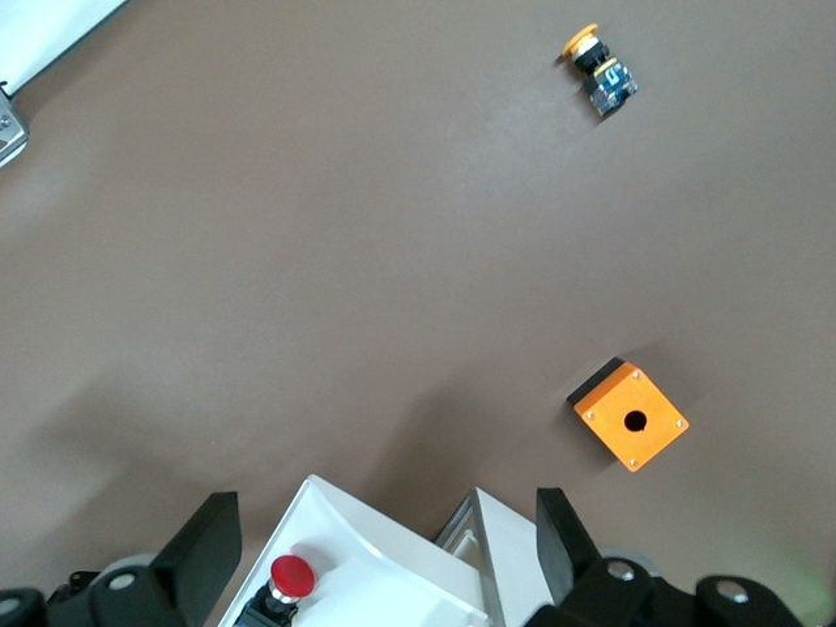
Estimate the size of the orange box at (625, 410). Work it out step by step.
True size ≈ 9.5 cm
Endpoints: (594, 375), (661, 450)
Size in pixels = sqrt((661 - 594)^2 + (450 - 375)^2) = 101 px
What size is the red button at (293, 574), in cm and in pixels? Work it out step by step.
True size ≈ 3.2 cm
Endpoints: (293, 555), (293, 597)
Size in pixels = 597 - 555 = 42 px
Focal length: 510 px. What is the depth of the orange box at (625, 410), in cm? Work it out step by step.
Depth = focal length * true size / size in pixels = 510 * 9.5 / 101 = 48.0 cm
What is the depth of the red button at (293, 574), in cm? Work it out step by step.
Depth = focal length * true size / size in pixels = 510 * 3.2 / 42 = 38.9 cm
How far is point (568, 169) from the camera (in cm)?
52.0
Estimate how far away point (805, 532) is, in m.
0.55
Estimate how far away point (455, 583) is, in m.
0.38
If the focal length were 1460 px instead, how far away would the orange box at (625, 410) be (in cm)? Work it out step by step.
Depth = focal length * true size / size in pixels = 1460 * 9.5 / 101 = 137.3 cm
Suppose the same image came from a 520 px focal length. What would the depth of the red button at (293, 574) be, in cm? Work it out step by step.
Depth = focal length * true size / size in pixels = 520 * 3.2 / 42 = 39.6 cm
